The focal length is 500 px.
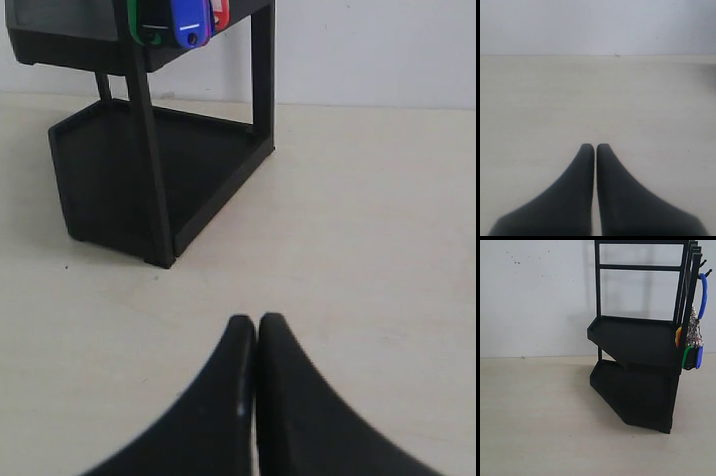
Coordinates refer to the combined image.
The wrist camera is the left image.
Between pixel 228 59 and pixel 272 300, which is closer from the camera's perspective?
pixel 272 300

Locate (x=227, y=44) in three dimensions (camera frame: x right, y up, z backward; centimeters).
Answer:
(-1.4, 25.1, -63.6)

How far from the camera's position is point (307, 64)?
624 millimetres

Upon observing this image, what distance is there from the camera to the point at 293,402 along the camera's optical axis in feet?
0.26

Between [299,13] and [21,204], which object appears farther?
[299,13]

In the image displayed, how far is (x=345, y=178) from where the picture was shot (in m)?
0.51

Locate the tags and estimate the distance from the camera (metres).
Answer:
(182, 18), 0.282 metres

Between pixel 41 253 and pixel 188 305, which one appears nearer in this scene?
pixel 188 305

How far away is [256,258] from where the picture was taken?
16.28 inches

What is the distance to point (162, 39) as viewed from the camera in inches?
11.43

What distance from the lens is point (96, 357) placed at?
0.34 metres

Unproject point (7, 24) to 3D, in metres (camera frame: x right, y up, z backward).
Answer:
(-0.157, 0.147, -0.345)

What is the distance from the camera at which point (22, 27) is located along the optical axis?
1.107 feet

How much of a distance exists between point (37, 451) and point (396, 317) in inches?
9.54

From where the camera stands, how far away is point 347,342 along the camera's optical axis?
339 millimetres

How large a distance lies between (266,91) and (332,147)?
10.5cm

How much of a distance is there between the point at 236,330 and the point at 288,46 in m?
0.58

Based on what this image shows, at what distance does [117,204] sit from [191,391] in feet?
1.28
